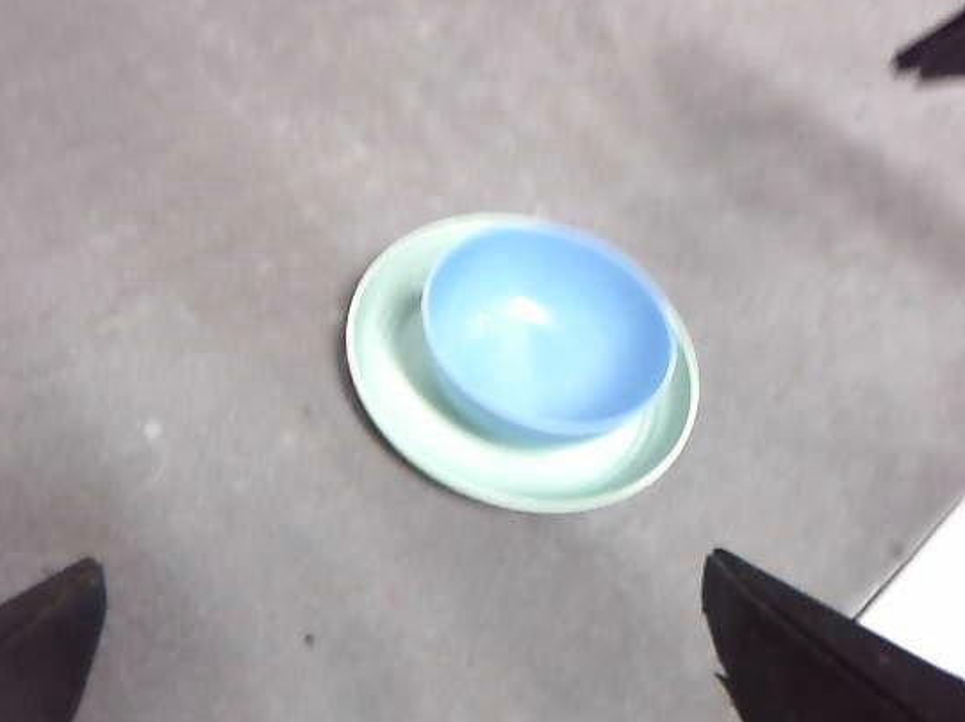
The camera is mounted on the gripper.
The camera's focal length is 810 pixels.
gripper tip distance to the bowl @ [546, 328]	15.0 inches
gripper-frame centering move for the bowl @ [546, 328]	right 3.3 inches / down 2.8 inches
